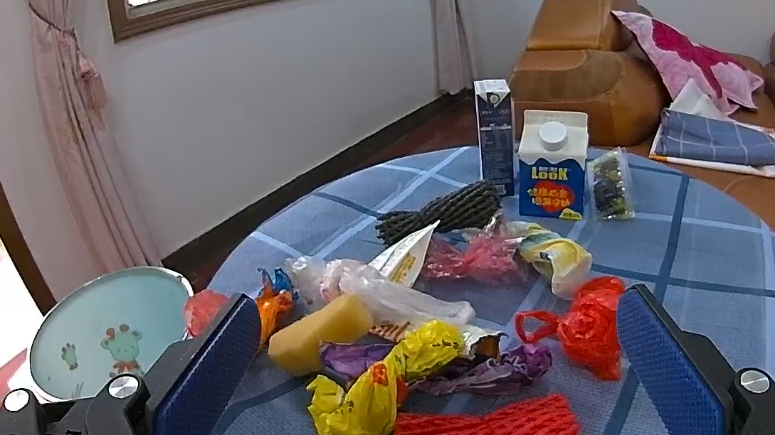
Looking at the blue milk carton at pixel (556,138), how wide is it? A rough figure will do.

7 cm

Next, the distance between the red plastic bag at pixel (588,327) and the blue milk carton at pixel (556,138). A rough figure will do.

22 cm

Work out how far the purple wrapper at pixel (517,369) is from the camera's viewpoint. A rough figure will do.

25 cm

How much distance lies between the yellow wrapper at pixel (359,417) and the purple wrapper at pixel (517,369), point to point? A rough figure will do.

10 cm

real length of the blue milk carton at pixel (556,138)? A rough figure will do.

12 cm

